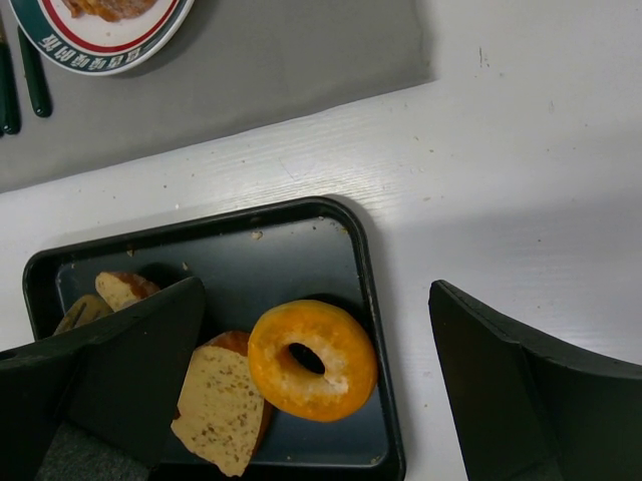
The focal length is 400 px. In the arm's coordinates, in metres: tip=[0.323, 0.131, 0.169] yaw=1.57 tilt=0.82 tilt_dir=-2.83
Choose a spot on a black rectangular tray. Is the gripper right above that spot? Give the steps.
Black rectangular tray: pixel (262, 258)
Where the gripper would land: (388, 244)
Offset right in the picture ≈ -0.103 m
Offset up in the picture ≈ -0.014 m
Picture right, in the arm's axes = (cos(yaw), sin(yaw)) = (cos(1.57), sin(1.57)) = (0.001, 1.000)
Picture up, in the arm's axes = (-sin(yaw), cos(yaw)) = (-1.000, 0.001)
Move = offset right × picture right + offset up × picture up = -0.103 × (0.001, 1.000) + (-0.014) × (-1.000, 0.001) = (0.014, -0.103) m
Goal = tip + move = (0.323, 0.131) + (0.014, -0.103) = (0.337, 0.028) m
Length of the move = √(0.014² + (-0.103)²) = 0.104 m
Lined up (within 0.02 m)? 0.104 ≥ 0.02, so no
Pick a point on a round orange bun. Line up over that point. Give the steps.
Round orange bun: pixel (328, 396)
Where the gripper would land: (388, 244)
Offset right in the picture ≈ -0.034 m
Offset up in the picture ≈ -0.106 m
Picture right, in the arm's axes = (cos(yaw), sin(yaw)) = (cos(1.57), sin(1.57)) = (0.001, 1.000)
Picture up, in the arm's axes = (-sin(yaw), cos(yaw)) = (-1.000, 0.001)
Move = offset right × picture right + offset up × picture up = -0.034 × (0.001, 1.000) + (-0.106) × (-1.000, 0.001) = (0.106, -0.034) m
Goal = tip + move = (0.323, 0.131) + (0.106, -0.034) = (0.429, 0.097) m
Length of the move = √(0.106² + (-0.034)²) = 0.111 m
Lined up to begin with (within 0.02 m)? 0.111 ≥ 0.02, so no
